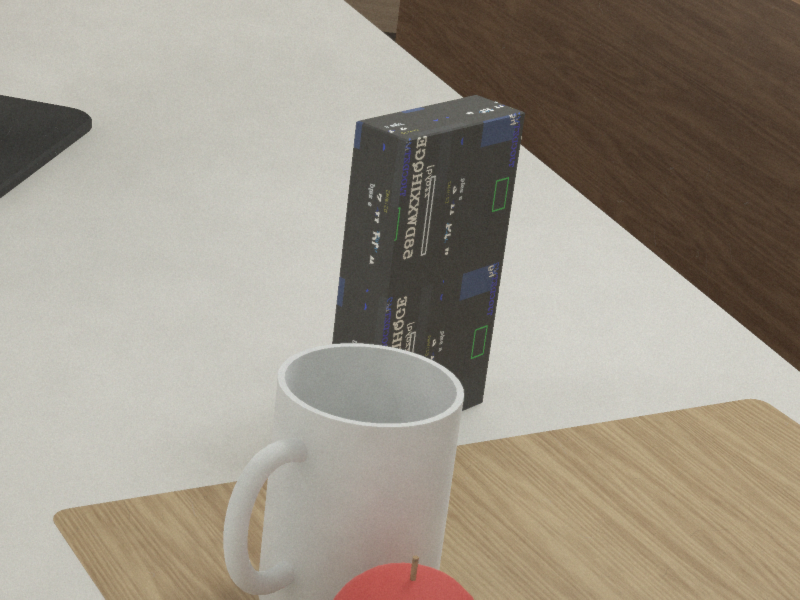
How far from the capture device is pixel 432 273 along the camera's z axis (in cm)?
91.7

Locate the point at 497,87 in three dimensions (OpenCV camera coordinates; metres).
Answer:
(0.111, -0.241, 2.032)

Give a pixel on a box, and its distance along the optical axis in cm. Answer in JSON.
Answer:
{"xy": [429, 233], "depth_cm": 90.3}

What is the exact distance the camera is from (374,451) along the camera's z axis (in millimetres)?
729

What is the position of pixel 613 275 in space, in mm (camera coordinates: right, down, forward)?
(143, -16, 1197)

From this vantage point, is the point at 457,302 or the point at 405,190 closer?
the point at 405,190

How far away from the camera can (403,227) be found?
88.5cm

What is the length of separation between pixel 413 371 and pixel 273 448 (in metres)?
0.09

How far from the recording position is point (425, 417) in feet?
2.61

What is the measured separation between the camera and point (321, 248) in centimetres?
118.2

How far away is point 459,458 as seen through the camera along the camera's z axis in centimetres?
93.2

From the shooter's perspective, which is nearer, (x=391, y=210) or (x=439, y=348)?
(x=391, y=210)

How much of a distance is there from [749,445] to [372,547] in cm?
31.4

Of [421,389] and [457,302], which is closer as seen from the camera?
[421,389]

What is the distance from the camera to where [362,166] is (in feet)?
2.91

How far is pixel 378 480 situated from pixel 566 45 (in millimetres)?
1197

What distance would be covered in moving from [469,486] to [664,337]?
25.3 centimetres

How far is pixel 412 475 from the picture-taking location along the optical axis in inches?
29.11
